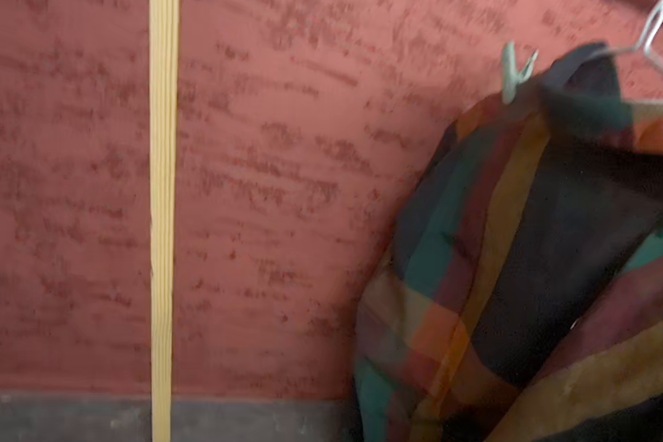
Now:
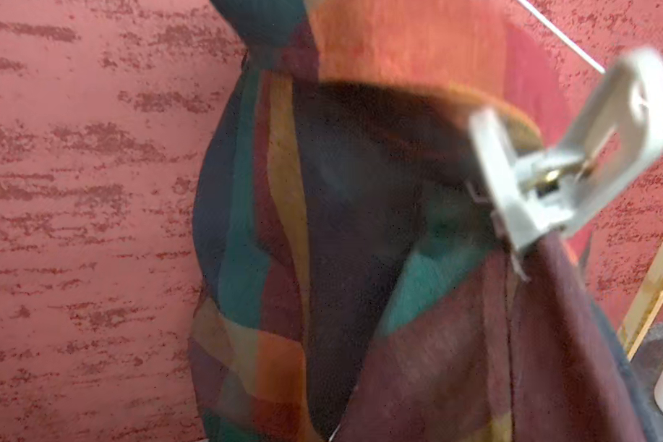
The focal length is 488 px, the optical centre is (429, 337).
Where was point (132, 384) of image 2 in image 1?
[271, 335]
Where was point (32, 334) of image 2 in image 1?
[228, 274]
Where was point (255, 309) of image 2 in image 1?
[433, 284]
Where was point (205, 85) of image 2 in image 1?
[417, 134]
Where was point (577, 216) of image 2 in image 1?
out of view
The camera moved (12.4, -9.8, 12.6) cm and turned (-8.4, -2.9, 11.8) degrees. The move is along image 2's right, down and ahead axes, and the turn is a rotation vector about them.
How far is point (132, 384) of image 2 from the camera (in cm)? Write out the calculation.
Match in image 1: (271, 335)
Lens distortion: small
With the camera's turn undone = (271, 335) rotated by (8.4, 2.9, -11.8) degrees = (292, 294)
Shift in x = 292 - 132 = 160 px
Pixels from centre = 292 - 429 = -137 px
Depth = (focal length * move right - pixels from centre * move ahead) / shift = (488 * 12.4 - (-137) * 12.6) / 160 = (6051.2 - (-1726.2)) / 160 = 7777.4 / 160 = 48.6 cm
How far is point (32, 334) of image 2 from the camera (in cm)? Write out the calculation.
Match in image 1: (228, 274)
Lens distortion: small
With the camera's turn undone = (228, 274) rotated by (8.4, 2.9, -11.8) degrees = (236, 243)
Shift in x = 236 - 32 = 204 px
Pixels from centre = 236 - 429 = -193 px
Depth = (focal length * move right - pixels from centre * move ahead) / shift = (488 * 12.4 - (-193) * 12.6) / 204 = (6051.2 - (-2431.8)) / 204 = 8483 / 204 = 41.6 cm
